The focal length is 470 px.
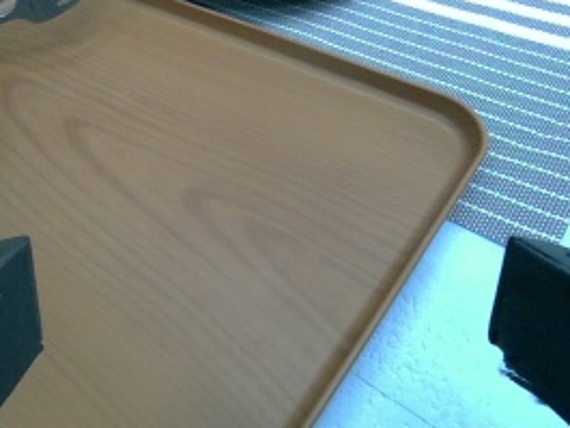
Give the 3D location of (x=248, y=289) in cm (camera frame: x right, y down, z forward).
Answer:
(-1.7, 3.4, 20.7)

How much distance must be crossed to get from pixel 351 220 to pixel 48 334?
149mm

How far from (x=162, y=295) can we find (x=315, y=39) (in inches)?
7.84

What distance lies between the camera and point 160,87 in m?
0.287

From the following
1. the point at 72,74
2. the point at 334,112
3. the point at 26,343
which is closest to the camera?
the point at 26,343

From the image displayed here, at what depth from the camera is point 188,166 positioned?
24.9cm

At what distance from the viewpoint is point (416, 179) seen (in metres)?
0.242

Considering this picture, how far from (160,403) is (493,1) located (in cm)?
32.2

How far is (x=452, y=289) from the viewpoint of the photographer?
0.213 meters

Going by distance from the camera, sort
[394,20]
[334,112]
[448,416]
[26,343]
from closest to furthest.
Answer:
[26,343] < [448,416] < [334,112] < [394,20]

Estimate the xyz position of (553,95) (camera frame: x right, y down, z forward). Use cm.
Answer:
(14.6, -6.5, 28.1)

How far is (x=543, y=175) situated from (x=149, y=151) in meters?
0.202

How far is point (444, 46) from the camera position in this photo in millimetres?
306

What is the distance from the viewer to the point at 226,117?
0.270 metres

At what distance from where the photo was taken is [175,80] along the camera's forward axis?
290mm

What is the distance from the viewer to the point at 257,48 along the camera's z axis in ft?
0.996

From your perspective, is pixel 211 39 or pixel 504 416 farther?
pixel 211 39

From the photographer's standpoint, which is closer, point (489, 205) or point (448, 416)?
point (448, 416)

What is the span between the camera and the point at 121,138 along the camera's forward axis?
0.860 ft

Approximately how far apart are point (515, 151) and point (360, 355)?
0.139 metres

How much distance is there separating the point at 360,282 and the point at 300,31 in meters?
0.188

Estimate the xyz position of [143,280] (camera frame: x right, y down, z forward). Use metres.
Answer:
(-0.066, 0.031, 0.210)
